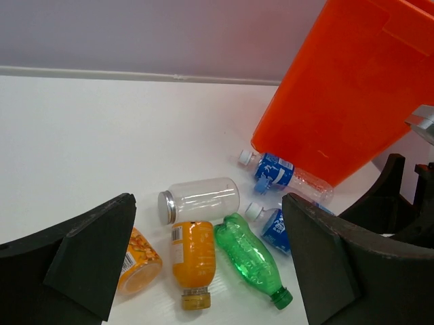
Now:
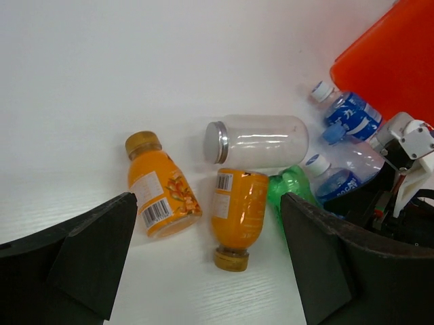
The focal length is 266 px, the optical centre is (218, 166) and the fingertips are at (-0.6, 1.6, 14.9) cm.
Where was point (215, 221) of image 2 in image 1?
[175, 268]
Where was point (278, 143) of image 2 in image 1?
[215, 198]
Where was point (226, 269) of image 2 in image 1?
[192, 309]
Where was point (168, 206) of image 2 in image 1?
[132, 257]
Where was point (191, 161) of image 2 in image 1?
[150, 228]
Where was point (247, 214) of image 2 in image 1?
[199, 254]
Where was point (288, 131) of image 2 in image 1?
[223, 188]
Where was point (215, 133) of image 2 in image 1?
[164, 199]
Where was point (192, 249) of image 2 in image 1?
[160, 301]
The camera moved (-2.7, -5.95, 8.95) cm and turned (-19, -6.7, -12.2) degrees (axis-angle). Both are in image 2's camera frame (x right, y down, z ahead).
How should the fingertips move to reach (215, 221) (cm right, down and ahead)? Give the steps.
In image 1: (175, 268)
Lens distortion: small
Without the rotation = (175, 268) rotated by (19, 6.7, 12.2) degrees = (198, 168)
Shift in y = 168 - 221 = -53 px
Pixels from centre = 168 - 166 = 2 px
Depth = (focal length * move down - pixels from centre * move ahead) / shift = (266 * (-5.95) - 2 * 8.95) / (-53) = (-1582.7 - 17.9) / (-53) = -1600.6 / (-53) = 30.2 cm
Right of the camera = (x - centre x) * depth / focal length = (215 - 218) * 30.2 / 266 = -0.3 cm
Down from the camera = (y - centre y) * depth / focal length = (221 - 166) * 30.2 / 266 = 6.2 cm
Offset = (right, down, depth) - fingertips = (-0.3, 6.2, 30.2) - (-0.6, 1.6, 14.9) = (0.3, 4.6, 15.3) cm
Between the fingers? no
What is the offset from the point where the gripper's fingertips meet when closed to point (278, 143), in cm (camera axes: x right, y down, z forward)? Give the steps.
In image 1: (215, 198)
Lens distortion: small
Without the rotation = (215, 198) rotated by (19, 6.7, 12.2) degrees = (249, 111)
Shift in y = 111 - 143 = -32 px
Pixels from centre = 111 - 166 = -55 px
Depth = (focal length * move down - pixels from centre * move ahead) / shift = (266 * (-5.95) - (-55) * 8.95) / (-32) = (-1582.7 - (-492.25)) / (-32) = -1090.45 / (-32) = 34.1 cm
Right of the camera = (x - centre x) * depth / focal length = (278 - 218) * 34.1 / 266 = 7.7 cm
Down from the camera = (y - centre y) * depth / focal length = (143 - 166) * 34.1 / 266 = -2.9 cm
Offset = (right, down, depth) - fingertips = (7.7, -2.9, 34.1) - (-0.6, 1.6, 14.9) = (8.3, -4.5, 19.2) cm
Between the fingers? no
